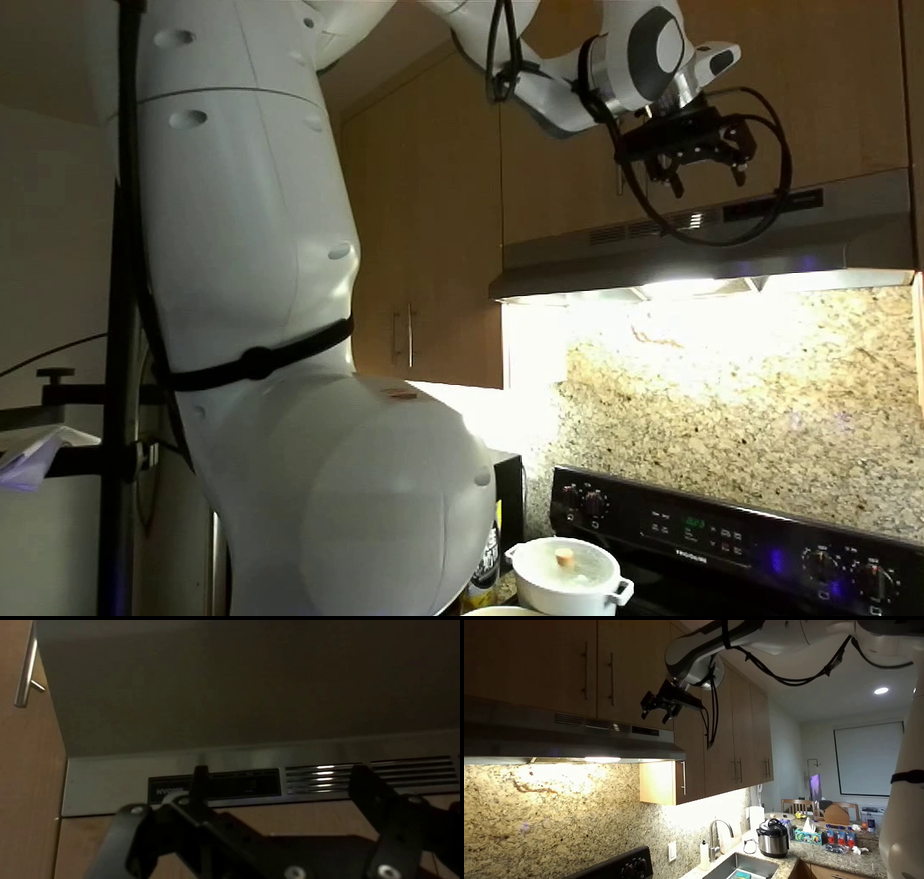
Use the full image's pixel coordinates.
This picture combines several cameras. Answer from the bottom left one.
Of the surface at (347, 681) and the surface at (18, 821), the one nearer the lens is the surface at (347, 681).
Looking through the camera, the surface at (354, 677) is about 24.1 centimeters away.
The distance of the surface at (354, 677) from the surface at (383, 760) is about 10.1 centimeters.
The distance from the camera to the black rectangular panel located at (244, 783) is 28.6 centimeters.
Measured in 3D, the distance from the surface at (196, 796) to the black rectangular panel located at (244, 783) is 16.8 centimeters.
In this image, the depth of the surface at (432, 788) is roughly 27.1 centimeters.
